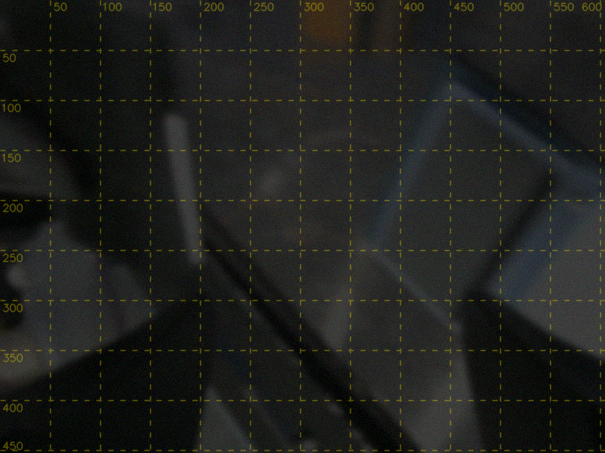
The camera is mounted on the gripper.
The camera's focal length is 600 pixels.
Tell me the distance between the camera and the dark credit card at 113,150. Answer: 15.6 cm.
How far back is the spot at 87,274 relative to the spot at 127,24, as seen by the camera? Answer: 56.2 cm.
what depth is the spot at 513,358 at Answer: 10.4 cm.
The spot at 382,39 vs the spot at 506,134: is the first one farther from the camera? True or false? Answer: True.
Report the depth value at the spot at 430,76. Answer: 25.0 cm.
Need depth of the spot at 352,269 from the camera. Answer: 32.1 cm.
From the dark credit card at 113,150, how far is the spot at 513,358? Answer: 10.9 cm.
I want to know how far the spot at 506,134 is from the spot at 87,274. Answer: 57.8 cm.
